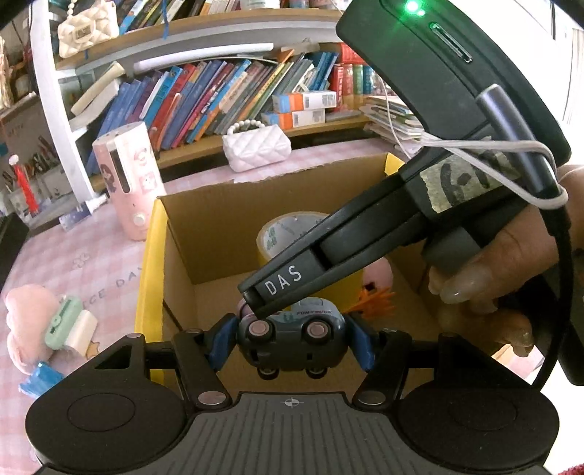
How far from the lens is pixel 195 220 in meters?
0.24

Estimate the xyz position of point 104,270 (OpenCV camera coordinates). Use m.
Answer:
(-0.271, 0.024, 0.324)

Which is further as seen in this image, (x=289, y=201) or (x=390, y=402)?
(x=289, y=201)

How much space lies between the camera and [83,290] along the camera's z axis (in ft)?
0.97

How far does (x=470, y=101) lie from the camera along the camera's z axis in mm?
63

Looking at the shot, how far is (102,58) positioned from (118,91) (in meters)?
0.10

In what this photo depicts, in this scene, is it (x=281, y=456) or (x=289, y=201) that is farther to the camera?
(x=289, y=201)

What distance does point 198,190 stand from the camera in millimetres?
227

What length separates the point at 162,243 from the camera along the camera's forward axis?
197mm

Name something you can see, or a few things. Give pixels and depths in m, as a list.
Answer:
- small blue-grey toy truck (292, 334): 0.120 m
- open cardboard box (219, 233): 0.261 m
- tape roll (285, 233): 0.224 m
- pink plush toy (378, 274): 0.236 m

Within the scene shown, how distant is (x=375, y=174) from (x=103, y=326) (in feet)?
1.15

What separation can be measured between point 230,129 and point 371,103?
34.8cm

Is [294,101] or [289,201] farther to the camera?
[294,101]

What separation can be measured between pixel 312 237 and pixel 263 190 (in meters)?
0.15

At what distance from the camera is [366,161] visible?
259 mm

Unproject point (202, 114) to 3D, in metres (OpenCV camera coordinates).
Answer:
(-0.204, -0.311, 0.536)

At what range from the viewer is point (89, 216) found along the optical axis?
0.44 meters

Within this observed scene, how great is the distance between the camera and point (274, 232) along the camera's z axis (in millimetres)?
219
